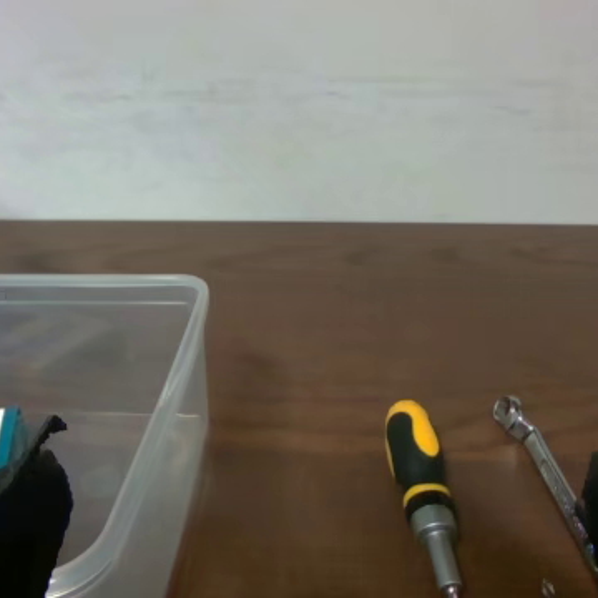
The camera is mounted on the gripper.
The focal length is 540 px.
### If a pointer landed on the silver wrench near (509,414) when it was meant for the screwdriver near (412,442), which direction would correct it, left or right?
left

### If the photo were rotated 180 degrees, which side of the silver wrench near (509,414) would the screwdriver near (412,442) be on, right or left?
right

